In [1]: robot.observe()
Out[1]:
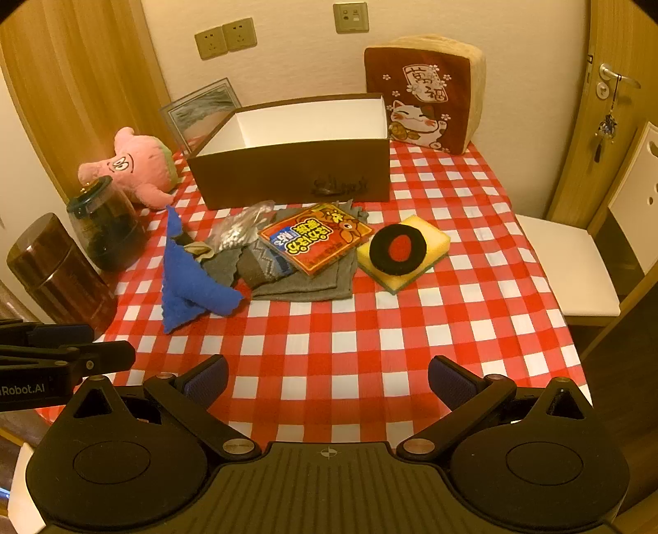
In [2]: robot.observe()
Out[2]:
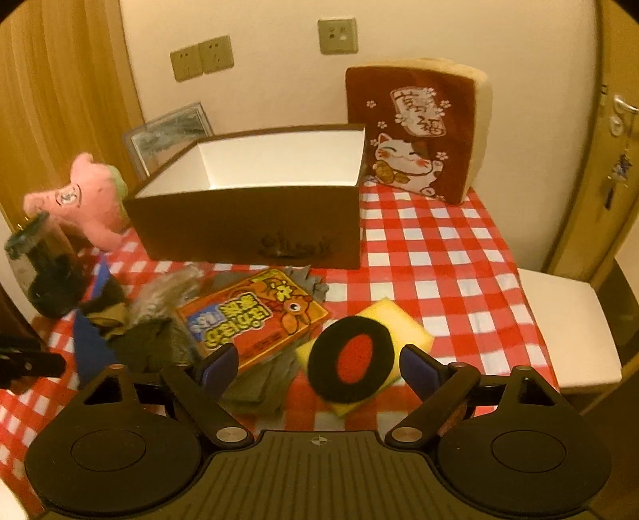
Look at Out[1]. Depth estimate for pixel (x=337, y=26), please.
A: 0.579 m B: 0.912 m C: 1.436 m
A

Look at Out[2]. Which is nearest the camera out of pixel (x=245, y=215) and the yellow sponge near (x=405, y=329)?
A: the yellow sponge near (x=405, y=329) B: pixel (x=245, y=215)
A

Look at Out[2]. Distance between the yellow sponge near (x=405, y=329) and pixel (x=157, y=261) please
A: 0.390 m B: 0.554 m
A

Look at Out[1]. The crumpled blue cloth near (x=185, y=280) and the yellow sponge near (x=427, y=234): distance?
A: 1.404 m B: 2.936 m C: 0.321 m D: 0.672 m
C

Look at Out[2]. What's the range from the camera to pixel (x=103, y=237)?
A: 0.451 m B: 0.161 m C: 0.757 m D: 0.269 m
A

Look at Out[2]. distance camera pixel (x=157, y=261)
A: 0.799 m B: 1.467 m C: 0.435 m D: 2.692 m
C

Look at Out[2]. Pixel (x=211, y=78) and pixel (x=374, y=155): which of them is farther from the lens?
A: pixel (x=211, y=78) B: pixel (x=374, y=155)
A

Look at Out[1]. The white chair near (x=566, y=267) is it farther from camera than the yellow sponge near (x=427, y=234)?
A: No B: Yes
B

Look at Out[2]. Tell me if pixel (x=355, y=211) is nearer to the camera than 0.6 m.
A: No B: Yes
B

